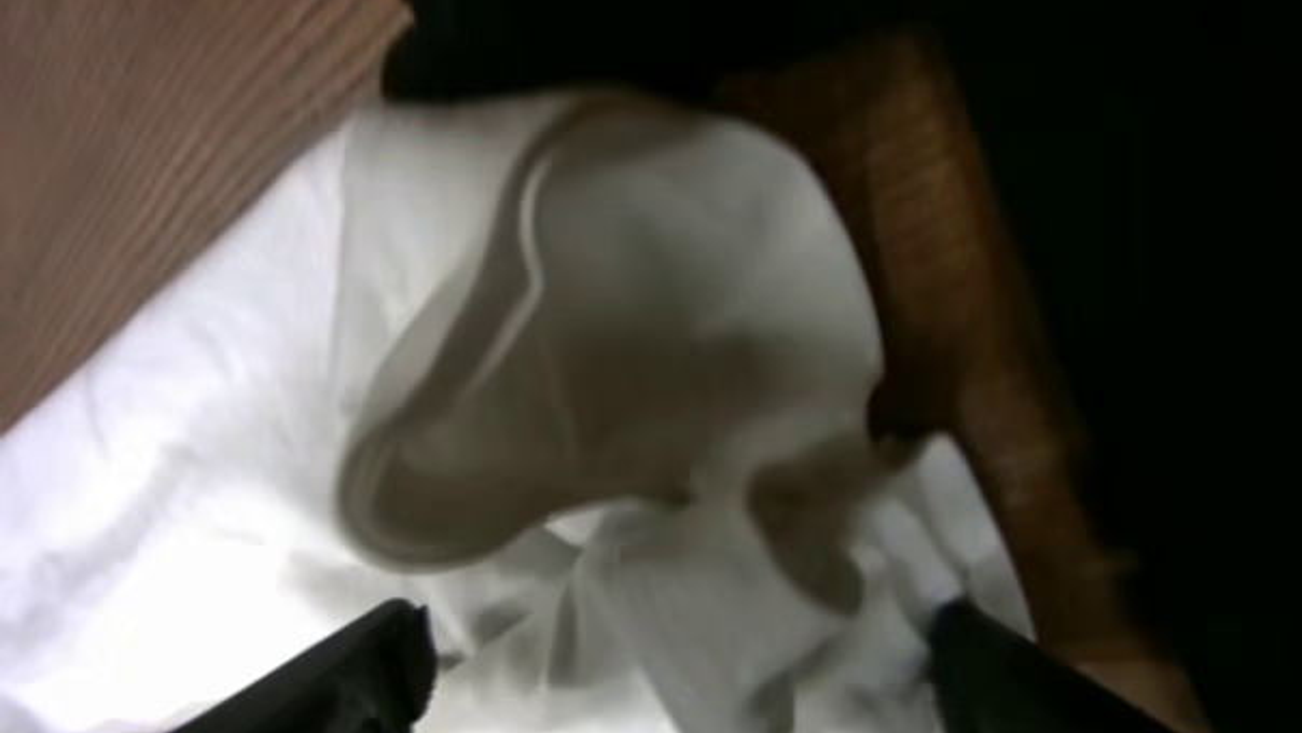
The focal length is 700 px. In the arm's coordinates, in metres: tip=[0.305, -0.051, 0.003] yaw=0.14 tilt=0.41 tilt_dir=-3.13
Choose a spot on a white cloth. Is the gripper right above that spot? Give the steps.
White cloth: at (481, 238)
Where the gripper would land: (681, 636)
Error right in the image ≈ -0.030 m
Error up in the image ≈ 0.051 m
Image right, in the arm's axes = (cos(yaw), sin(yaw)) = (cos(0.14), sin(0.14)) = (0.990, 0.140)
Image up, in the arm's axes = (-sin(yaw), cos(yaw)) = (-0.140, 0.990)
Move = error right · image right + error up · image up = -0.030 · (0.990, 0.140) + 0.051 · (-0.140, 0.990) = (-0.037, 0.046) m
Goal = tip + move = (0.305, -0.051) + (-0.037, 0.046) = (0.268, -0.005) m
Length of the move = √((-0.037)² + 0.046²) = 0.059 m
Lined up (within 0.02 m)? 0.059 ≥ 0.02, so no
